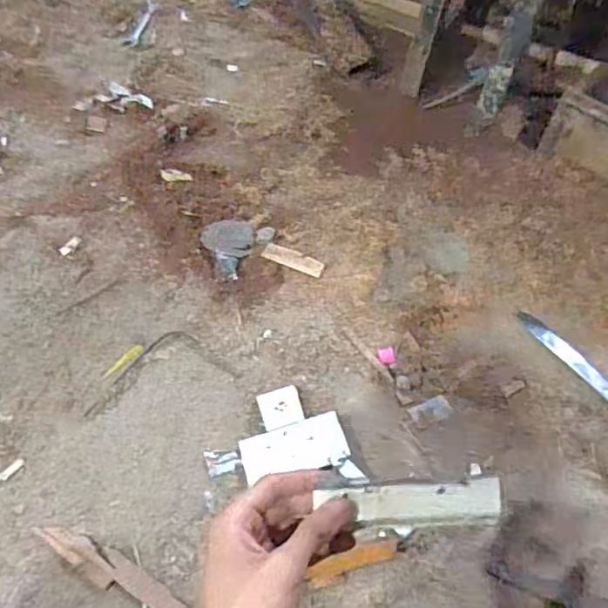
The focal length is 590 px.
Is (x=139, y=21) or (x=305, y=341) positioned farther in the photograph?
(x=139, y=21)

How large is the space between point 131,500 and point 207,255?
368 mm

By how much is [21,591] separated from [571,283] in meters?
0.815

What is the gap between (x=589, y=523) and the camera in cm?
67.3

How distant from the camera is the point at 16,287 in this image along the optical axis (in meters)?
0.821

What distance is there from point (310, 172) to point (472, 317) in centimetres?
38.0

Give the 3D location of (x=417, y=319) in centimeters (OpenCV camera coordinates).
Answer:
(16.0, 2.1, 82.5)

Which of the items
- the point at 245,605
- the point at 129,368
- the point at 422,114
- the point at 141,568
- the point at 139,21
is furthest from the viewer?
the point at 139,21

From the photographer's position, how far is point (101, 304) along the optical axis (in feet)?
2.693

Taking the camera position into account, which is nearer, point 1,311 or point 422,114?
point 1,311

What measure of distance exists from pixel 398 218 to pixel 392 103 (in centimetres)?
29.9

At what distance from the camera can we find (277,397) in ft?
2.423

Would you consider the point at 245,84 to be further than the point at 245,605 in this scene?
Yes

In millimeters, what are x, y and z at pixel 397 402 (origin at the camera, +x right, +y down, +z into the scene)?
(123, 130, 770)

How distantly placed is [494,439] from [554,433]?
0.079m

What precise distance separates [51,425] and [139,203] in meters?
0.375

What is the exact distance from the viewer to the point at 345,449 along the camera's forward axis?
69.6 centimetres

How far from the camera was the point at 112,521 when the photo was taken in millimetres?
655

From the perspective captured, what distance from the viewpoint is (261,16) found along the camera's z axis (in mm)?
1290

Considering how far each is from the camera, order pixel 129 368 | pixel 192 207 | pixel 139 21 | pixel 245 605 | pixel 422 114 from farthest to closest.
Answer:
pixel 139 21, pixel 422 114, pixel 192 207, pixel 129 368, pixel 245 605

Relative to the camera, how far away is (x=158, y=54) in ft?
3.836

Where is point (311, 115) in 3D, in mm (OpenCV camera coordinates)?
(14, -356, 1105)

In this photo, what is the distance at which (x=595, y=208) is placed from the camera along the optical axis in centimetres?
93.0
